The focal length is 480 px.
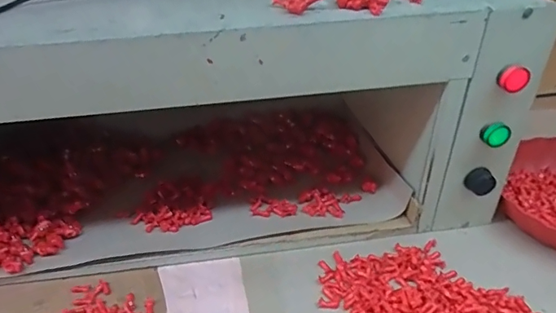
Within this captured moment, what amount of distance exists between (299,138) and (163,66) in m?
0.373

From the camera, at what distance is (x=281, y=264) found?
0.580 metres

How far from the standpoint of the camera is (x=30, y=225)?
1.931 ft

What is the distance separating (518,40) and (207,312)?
43.4 centimetres

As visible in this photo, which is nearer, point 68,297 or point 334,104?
point 68,297

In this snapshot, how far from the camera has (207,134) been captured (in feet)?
2.662

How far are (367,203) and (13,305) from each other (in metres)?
0.458

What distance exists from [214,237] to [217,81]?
22.2cm

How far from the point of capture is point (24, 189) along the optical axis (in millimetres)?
621

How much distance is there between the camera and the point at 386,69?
49.3 centimetres

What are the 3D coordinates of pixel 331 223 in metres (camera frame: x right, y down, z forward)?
(0.068, 0.087, 0.622)

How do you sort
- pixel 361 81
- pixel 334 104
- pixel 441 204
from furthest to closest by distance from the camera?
pixel 334 104, pixel 441 204, pixel 361 81

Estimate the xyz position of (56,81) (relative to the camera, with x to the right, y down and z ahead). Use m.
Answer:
(-0.206, -0.070, 0.428)

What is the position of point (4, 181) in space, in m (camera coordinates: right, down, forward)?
(-0.357, 0.032, 0.593)

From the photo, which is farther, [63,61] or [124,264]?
[124,264]

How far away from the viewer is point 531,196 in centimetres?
68.9

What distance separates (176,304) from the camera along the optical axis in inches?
20.64

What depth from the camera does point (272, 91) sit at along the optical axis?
1.558ft

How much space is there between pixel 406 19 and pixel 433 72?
76 mm

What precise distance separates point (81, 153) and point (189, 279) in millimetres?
275

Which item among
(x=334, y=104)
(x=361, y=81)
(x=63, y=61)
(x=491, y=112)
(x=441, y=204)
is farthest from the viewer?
(x=334, y=104)

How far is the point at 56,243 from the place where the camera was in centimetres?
56.8
